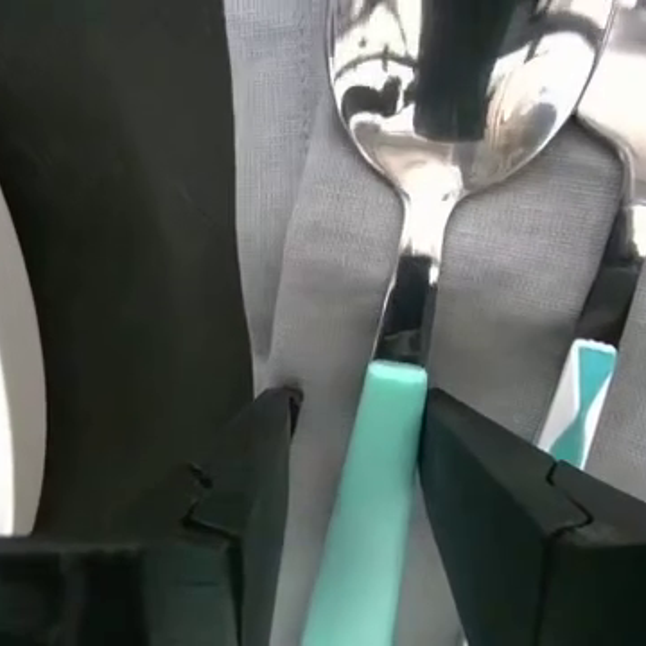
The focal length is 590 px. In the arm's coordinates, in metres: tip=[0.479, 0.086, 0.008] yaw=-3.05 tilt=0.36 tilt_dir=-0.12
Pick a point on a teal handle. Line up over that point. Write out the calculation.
Teal handle: pixel (366, 544)
Where the gripper would land: (367, 423)
Offset right in the image ≈ 0.003 m
Offset up in the image ≈ -0.017 m
Image right, in the arm's axes = (cos(yaw), sin(yaw)) = (cos(-3.05), sin(-3.05)) = (-0.996, -0.091)
Image up, in the arm's axes = (-sin(yaw), cos(yaw)) = (0.091, -0.996)
Move = offset right · image right + offset up · image up = 0.003 · (-0.996, -0.091) + (-0.017) · (0.091, -0.996) = (-0.005, 0.017) m
New position = tip + move = (0.479, 0.086) + (-0.005, 0.017) = (0.474, 0.103) m
Distance to move = √((-0.005)² + 0.017²) = 0.018 m
Lined up before moving (within 0.02 m)? 0.018 < 0.02, so yes
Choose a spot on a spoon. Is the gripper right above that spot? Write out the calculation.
Spoon: pixel (462, 72)
Where the gripper would land: (367, 423)
Offset right in the image ≈ 0.013 m
Offset up in the image ≈ 0.060 m
Image right, in the arm's axes = (cos(yaw), sin(yaw)) = (cos(-3.05), sin(-3.05)) = (-0.996, -0.091)
Image up, in the arm's axes = (-sin(yaw), cos(yaw)) = (0.091, -0.996)
Move = offset right · image right + offset up · image up = 0.013 · (-0.996, -0.091) + 0.060 · (0.091, -0.996) = (-0.007, -0.061) m
New position = tip + move = (0.479, 0.086) + (-0.007, -0.061) = (0.472, 0.025) m
Distance to move = √((-0.007)² + (-0.061)²) = 0.061 m
Lined up (within 0.02 m)? 0.061 ≥ 0.02, so no
